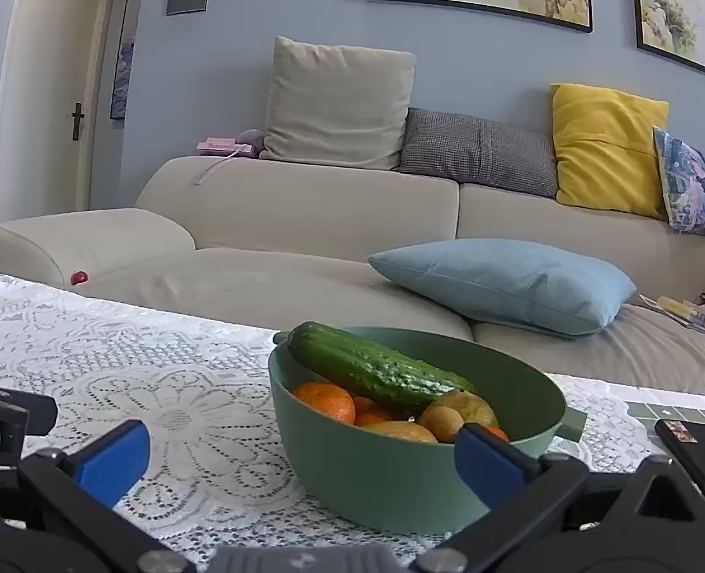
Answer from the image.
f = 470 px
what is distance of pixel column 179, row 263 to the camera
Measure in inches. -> approximately 37.3 in
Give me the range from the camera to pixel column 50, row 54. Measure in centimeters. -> approximately 219.9 cm
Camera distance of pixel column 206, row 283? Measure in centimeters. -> approximately 81.3 cm
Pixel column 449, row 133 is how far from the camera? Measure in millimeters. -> approximately 1389 mm
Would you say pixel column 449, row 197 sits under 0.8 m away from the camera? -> no
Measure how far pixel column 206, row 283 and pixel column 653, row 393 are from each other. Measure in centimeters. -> approximately 73.8 cm
